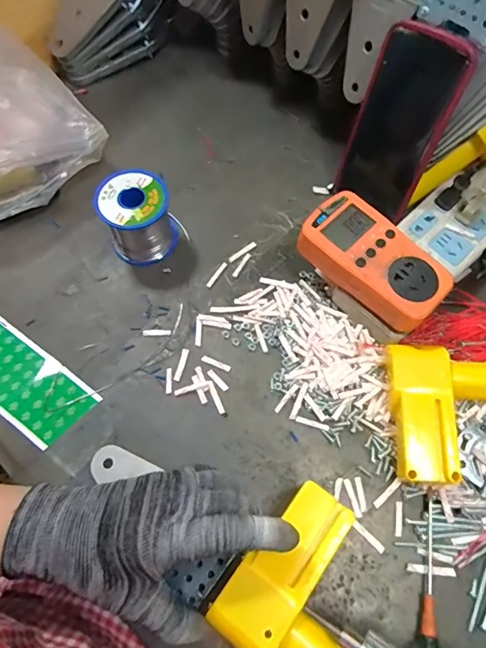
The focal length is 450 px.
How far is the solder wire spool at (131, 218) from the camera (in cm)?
43.0
